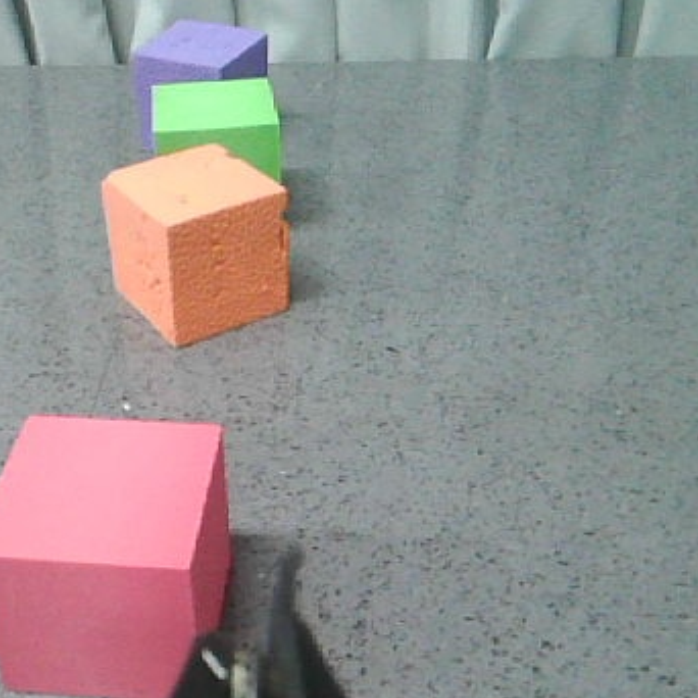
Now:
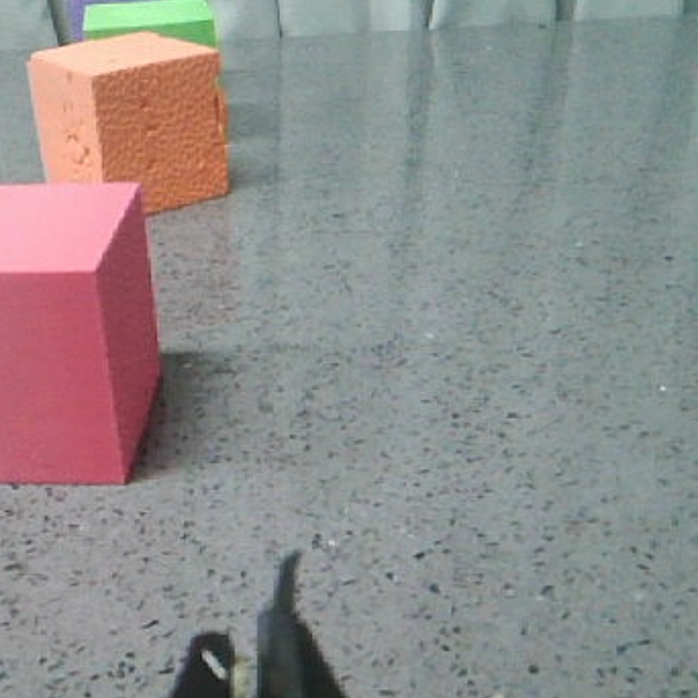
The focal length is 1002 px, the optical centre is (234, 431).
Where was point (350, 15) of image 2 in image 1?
[408, 42]
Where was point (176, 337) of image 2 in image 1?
[242, 514]
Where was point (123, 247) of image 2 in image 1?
[208, 509]
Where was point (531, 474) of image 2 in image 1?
out of view
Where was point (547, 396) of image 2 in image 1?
[579, 621]
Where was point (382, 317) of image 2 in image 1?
[431, 500]
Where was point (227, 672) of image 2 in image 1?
on the gripper
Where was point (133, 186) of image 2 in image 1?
[216, 431]
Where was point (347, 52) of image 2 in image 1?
[404, 92]
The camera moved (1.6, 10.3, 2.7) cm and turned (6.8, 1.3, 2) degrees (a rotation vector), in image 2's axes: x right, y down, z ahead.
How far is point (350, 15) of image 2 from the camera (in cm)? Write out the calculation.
In image 1: (408, 42)
Lens distortion: small
Corrected for the turn = (408, 42) rotated by (-6.8, -1.3, -2) degrees = (367, 169)
Disparity in y = 169 − 15 = 154 px
Pixels from centre = 169 − 431 = -262 px
Depth = (focal length × move down − pixels from centre × move ahead) ÷ disparity = (1002 × 10.3 − (-262) × 2.7) ÷ 154 = (10320.6 − (-707.4)) ÷ 154 = 11028 ÷ 154 = 71.6 cm
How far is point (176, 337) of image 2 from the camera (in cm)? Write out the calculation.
In image 1: (242, 514)
Lens distortion: small
Corrected for the turn = (242, 514) rotated by (-6.8, -1.3, -2) degrees = (224, 636)
Disparity in y = 636 − 337 = 299 px
Pixels from centre = 636 − 431 = 205 px
Depth = (focal length × move down − pixels from centre × move ahead) ÷ disparity = (1002 × 10.3 − 205 × 2.7) ÷ 299 = (10320.6 − 553.5) ÷ 299 = 9767.1 ÷ 299 = 32.7 cm
